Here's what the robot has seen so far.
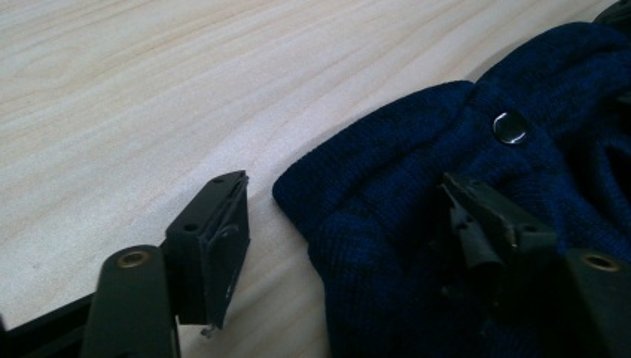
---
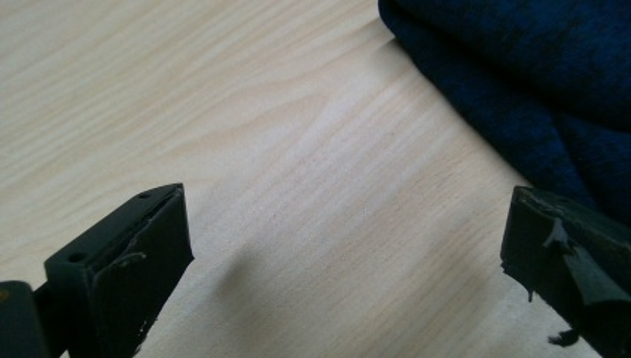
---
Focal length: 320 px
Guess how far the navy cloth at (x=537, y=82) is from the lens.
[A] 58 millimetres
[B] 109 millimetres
[B]
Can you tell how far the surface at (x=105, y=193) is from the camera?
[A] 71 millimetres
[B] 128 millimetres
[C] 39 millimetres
[B]
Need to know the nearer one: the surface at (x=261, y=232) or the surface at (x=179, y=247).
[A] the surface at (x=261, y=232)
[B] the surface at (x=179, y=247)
[B]
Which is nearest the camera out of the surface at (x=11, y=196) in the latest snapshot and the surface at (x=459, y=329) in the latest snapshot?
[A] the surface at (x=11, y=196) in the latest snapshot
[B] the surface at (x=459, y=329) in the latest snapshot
[B]
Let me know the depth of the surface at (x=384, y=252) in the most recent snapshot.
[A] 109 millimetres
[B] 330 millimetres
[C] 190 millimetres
[A]
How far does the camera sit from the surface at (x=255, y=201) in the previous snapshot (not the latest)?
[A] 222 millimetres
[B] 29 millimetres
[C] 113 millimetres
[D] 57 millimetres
[C]
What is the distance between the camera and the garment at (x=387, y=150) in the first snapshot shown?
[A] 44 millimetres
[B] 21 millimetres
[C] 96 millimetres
[C]
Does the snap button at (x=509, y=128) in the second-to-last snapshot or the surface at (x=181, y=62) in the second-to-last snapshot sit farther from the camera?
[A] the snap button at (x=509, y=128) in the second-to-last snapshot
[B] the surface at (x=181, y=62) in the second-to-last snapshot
[B]
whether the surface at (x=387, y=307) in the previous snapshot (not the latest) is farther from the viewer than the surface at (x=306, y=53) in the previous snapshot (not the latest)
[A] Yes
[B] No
[B]
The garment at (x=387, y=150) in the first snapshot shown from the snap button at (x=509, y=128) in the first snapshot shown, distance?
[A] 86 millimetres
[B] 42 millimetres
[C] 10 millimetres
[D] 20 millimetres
[B]
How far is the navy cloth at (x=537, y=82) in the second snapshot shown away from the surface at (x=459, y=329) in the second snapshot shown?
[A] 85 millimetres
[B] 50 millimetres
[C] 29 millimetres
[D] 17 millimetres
[A]
